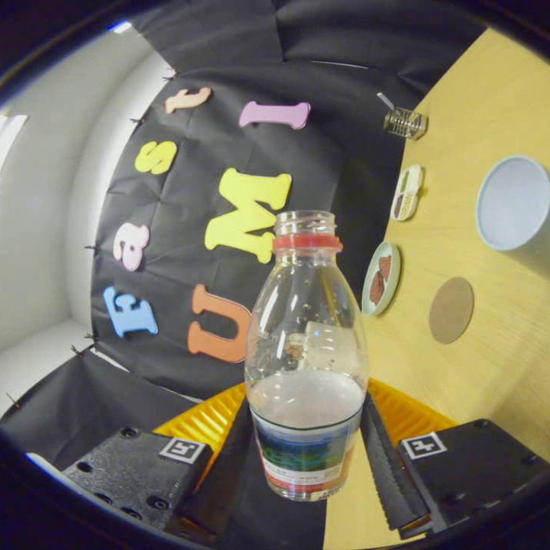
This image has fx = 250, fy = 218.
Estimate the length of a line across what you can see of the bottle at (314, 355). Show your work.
Physical span ≈ 5.2 cm
Edges: (247, 355), (367, 355)
Apparent span = 367 − 247 = 120 px
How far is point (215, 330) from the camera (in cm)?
94.4
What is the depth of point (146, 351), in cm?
103.6
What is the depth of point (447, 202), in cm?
35.9
